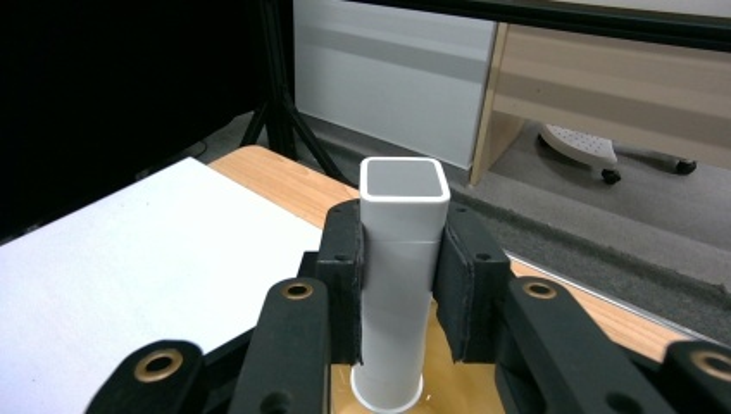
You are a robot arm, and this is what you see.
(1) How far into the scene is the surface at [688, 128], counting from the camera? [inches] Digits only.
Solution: 39.1
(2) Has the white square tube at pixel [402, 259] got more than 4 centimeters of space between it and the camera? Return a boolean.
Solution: True
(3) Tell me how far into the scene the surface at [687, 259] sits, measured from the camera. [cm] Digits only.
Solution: 119.0
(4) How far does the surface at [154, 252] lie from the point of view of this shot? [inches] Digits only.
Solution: 14.2
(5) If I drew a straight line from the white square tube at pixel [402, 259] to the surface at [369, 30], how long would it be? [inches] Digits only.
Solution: 57.5
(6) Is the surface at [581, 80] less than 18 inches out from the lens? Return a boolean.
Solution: False
